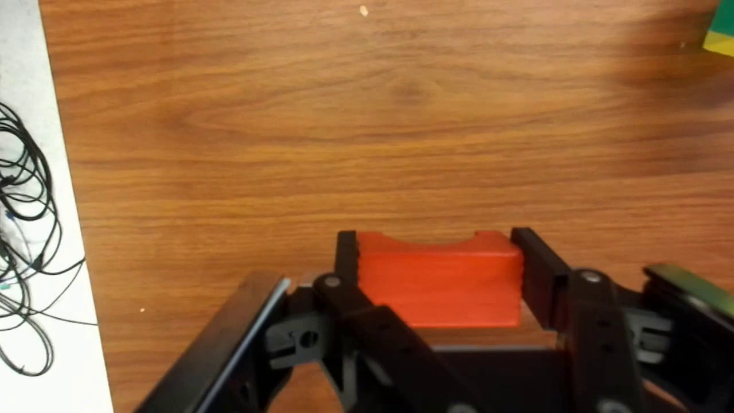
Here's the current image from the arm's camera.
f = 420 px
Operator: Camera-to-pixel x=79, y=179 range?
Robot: 271 mm
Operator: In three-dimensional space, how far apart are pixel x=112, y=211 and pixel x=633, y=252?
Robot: 326 mm
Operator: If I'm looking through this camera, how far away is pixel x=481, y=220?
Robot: 255 mm
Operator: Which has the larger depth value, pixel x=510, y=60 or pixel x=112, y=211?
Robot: pixel x=112, y=211
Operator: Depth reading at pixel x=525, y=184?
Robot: 249 mm
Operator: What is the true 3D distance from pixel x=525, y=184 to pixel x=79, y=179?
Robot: 280 mm
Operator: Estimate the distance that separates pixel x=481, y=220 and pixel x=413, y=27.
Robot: 119 mm
